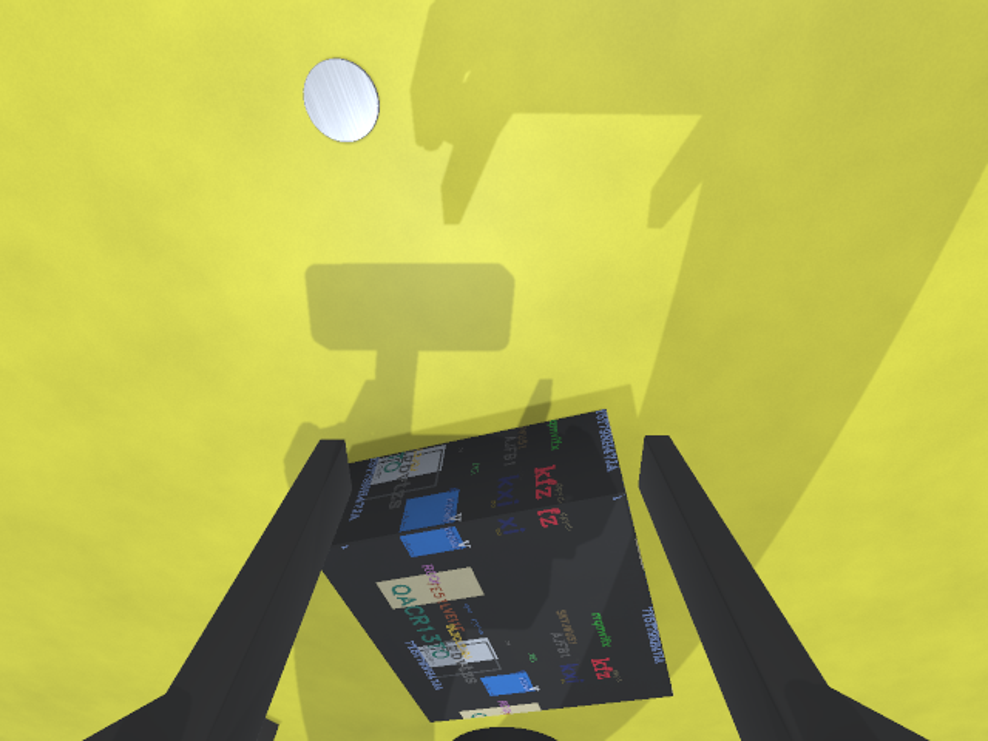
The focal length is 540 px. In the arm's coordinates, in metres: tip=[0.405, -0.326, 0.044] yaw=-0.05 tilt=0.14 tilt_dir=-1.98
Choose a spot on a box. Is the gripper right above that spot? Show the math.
Box: pixel (502, 571)
Going straight down, the gripper lands at: (505, 282)
Error right in the image ≈ 0.000 m
Error up in the image ≈ -0.096 m
Image right, in the arm's axes = (cos(yaw), sin(yaw)) = (cos(-0.05), sin(-0.05)) = (0.999, -0.050)
Image up, in the arm's axes = (-sin(yaw), cos(yaw)) = (0.050, 0.999)
Move = error right × image right + error up × image up = 0.000 × (0.999, -0.050) + (-0.096) × (0.050, 0.999) = (-0.005, -0.096) m
Target = tip + move = (0.405, -0.326) + (-0.005, -0.096) = (0.400, -0.422) m
Length of the move = √((-0.005)² + (-0.096)²) = 0.096 m
Lined up (within 0.02 m)? 0.096 ≥ 0.02, so no
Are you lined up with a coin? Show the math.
Coin: pixel (341, 99)
Going straight down, the gripper lands at: (505, 282)
Error right in the image ≈ -0.049 m
Error up in the image ≈ 0.060 m
Image right, in the arm's axes = (cos(yaw), sin(yaw)) = (cos(-0.05), sin(-0.05)) = (0.999, -0.050)
Image up, in the arm's axes = (-sin(yaw), cos(yaw)) = (0.050, 0.999)
Move = error right × image right + error up × image up = -0.049 × (0.999, -0.050) + 0.060 × (0.050, 0.999) = (-0.046, 0.062) m
Target = tip + move = (0.405, -0.326) + (-0.046, 0.062) = (0.359, -0.264) m
Length of the move = √((-0.046)² + 0.062²) = 0.077 m
Lined up (within 0.02 m)? 0.077 ≥ 0.02, so no
